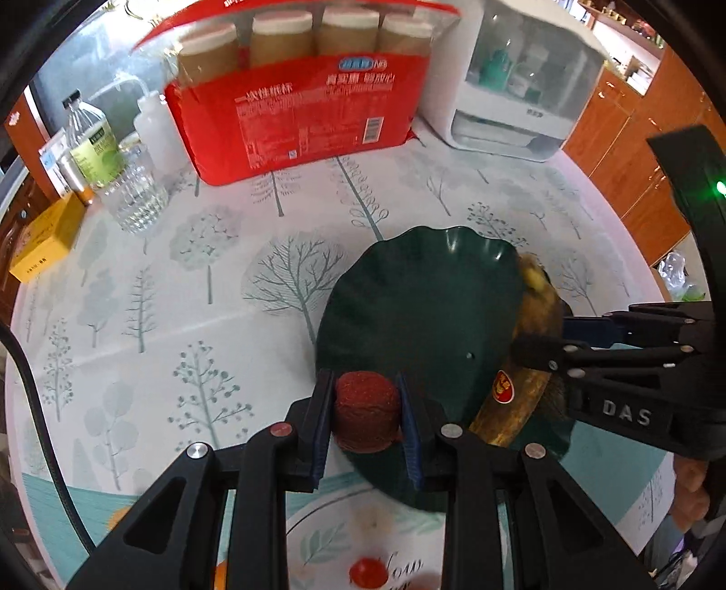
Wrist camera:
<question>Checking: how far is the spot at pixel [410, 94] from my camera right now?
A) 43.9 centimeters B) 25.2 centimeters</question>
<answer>B</answer>
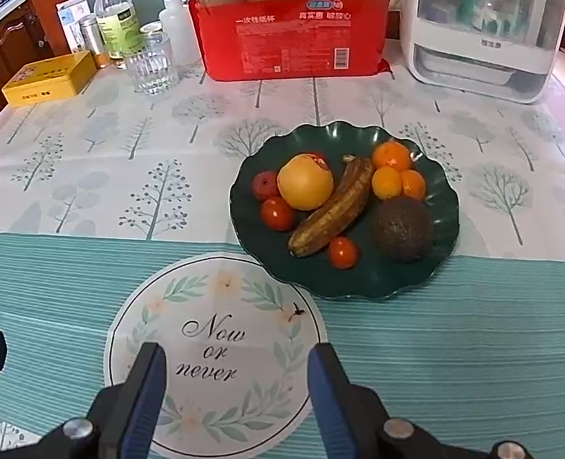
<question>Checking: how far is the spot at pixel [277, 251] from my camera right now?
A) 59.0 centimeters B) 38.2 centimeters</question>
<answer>B</answer>
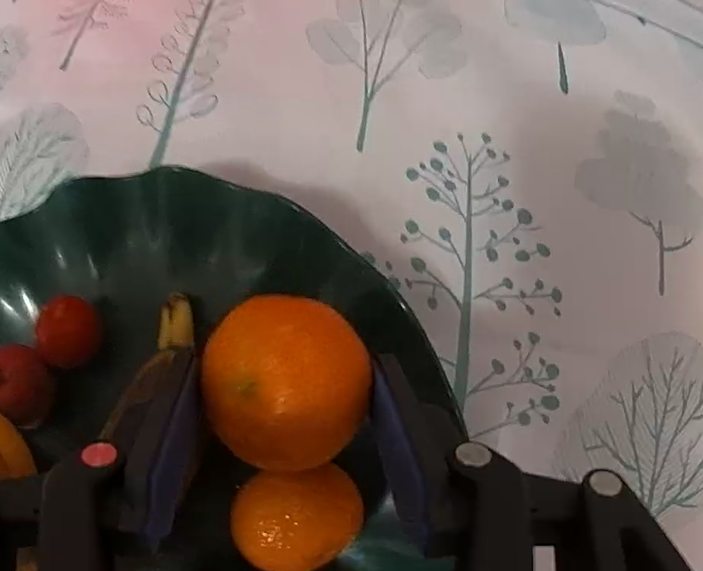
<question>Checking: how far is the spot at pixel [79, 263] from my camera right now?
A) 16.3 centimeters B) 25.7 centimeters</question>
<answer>A</answer>
